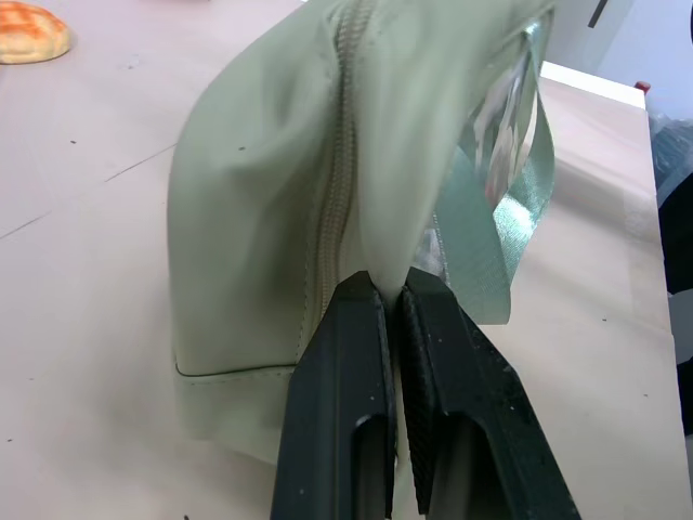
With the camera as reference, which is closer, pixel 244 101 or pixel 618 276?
pixel 244 101

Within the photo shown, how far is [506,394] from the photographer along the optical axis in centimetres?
6.2

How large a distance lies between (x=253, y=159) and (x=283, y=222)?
0.017 m

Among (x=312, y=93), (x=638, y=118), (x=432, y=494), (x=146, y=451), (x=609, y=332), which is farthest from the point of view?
(x=638, y=118)

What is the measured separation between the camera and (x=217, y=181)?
91mm

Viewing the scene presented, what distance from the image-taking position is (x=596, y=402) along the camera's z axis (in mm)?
227

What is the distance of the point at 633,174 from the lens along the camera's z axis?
43.9 centimetres

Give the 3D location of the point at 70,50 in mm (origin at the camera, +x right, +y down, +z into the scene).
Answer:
(-289, -216, 430)

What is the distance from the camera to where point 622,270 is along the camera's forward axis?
0.316 metres

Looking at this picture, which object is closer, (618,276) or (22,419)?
(22,419)

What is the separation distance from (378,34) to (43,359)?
0.668ft

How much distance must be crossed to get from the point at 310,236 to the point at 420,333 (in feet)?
0.148

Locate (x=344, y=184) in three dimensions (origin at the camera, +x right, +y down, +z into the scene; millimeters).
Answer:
(-1, -17, 94)

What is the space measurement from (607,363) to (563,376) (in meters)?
0.035

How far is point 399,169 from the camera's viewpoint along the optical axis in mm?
82

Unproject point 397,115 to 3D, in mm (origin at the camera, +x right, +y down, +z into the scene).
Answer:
(9, -29, 84)

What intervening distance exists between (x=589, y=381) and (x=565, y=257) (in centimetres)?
11.1

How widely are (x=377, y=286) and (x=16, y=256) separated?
0.245 m

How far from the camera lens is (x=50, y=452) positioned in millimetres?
166

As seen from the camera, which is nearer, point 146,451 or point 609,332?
point 146,451

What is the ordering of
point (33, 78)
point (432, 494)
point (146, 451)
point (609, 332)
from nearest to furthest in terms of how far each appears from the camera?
point (432, 494) < point (146, 451) < point (609, 332) < point (33, 78)

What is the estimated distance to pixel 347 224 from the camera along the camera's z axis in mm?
97

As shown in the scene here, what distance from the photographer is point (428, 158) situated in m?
0.082
